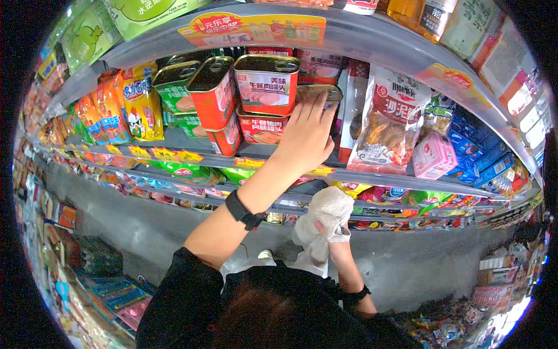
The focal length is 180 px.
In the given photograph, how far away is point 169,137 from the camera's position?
0.391 metres

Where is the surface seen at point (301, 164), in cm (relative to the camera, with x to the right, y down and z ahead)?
(2.3, -1.3, 25.7)

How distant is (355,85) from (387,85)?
0.211 feet

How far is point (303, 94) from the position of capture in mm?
331

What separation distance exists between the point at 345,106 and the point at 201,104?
26.6 cm

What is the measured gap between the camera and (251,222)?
0.252m

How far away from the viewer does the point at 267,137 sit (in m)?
0.361

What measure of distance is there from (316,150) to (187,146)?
317mm

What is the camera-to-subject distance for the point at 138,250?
3.927 feet

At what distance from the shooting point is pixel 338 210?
31.0 cm

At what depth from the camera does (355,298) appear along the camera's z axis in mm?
304

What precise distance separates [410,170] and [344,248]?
0.839 ft

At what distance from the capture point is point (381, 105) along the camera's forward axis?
280mm

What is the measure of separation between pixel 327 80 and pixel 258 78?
0.169 meters

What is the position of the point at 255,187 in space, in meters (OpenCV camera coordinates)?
(-0.040, 0.020, 0.243)

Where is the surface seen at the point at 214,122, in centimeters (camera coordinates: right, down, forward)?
(-11.7, -8.5, 27.4)

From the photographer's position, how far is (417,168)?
0.349m
